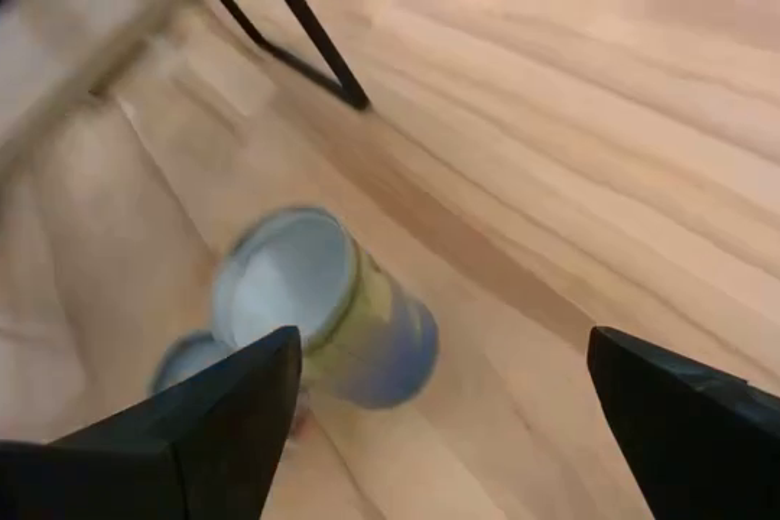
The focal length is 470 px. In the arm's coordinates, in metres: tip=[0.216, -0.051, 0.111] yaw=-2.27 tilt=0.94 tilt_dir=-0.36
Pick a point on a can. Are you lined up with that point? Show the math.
Can: at (301, 279)
Where the gripper would land if it went straight down: (545, 430)
Offset right in the picture ≈ -0.070 m
Offset up in the picture ≈ 0.044 m
Picture right, in the arm's axes = (cos(yaw), sin(yaw)) = (cos(-2.27), sin(-2.27)) = (-0.644, -0.765)
Picture up, in the arm's axes = (-sin(yaw), cos(yaw)) = (0.765, -0.644)
Move = offset right × picture right + offset up × picture up = -0.070 × (-0.644, -0.765) + 0.044 × (0.765, -0.644) = (0.079, 0.025) m
Target = tip + move = (0.216, -0.051) + (0.079, 0.025) = (0.295, -0.026) m
Length of the move = √(0.079² + 0.025²) = 0.083 m
Lined up (within 0.02 m)? 0.083 ≥ 0.02, so no
